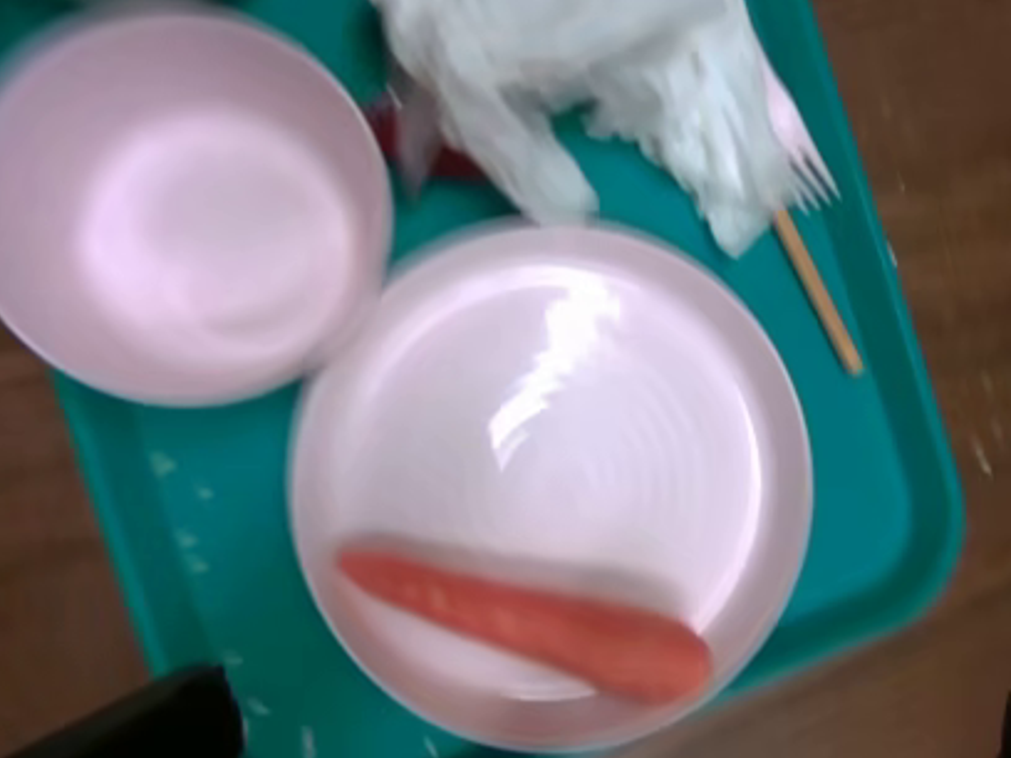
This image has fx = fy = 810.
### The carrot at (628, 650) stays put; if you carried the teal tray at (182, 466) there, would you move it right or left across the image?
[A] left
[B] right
[B]

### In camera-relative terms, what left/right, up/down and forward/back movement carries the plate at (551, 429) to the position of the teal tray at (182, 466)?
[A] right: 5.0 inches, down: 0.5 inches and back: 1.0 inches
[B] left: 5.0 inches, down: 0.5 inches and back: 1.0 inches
[B]

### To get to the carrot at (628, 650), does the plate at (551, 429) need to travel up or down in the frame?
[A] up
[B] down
[B]

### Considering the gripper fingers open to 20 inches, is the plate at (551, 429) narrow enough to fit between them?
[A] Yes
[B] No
[A]

